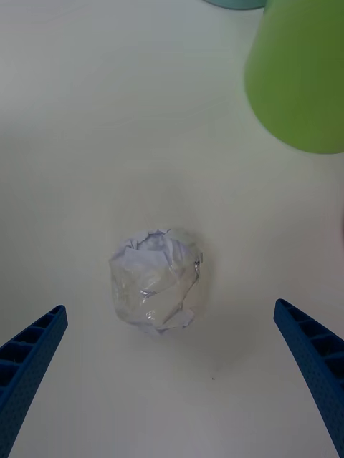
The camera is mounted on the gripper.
### Am I right that the trash at x=150, y=282 is wider than 0.026 m?
Yes

### distance camera the trash at x=150, y=282
Answer in m.
0.182

